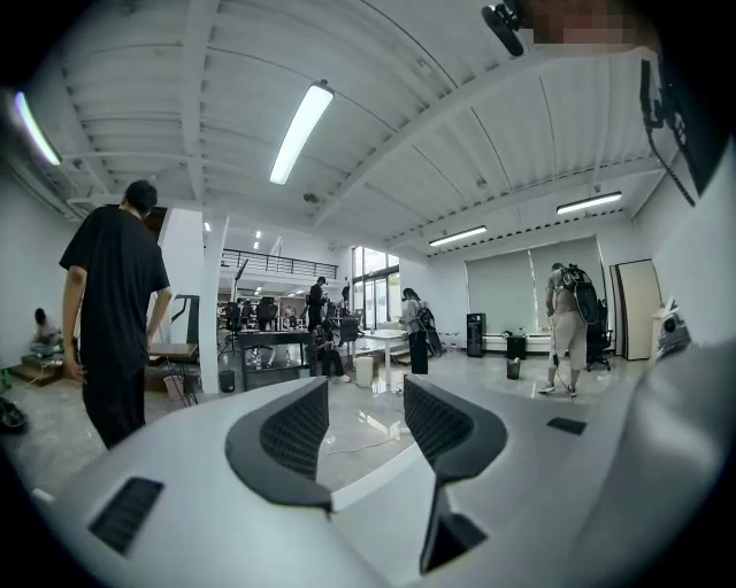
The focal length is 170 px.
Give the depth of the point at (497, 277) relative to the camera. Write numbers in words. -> Three hundred ninety-seven centimetres.
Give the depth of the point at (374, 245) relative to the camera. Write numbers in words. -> Three hundred ninety-seven centimetres.
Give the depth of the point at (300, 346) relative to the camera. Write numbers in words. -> Two hundred seventy-four centimetres.
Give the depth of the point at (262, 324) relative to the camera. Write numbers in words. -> Two hundred ninety-nine centimetres.
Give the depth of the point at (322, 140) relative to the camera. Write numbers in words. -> One hundred forty-seven centimetres.
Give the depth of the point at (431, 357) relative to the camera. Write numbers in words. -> Three hundred ninety-eight centimetres.
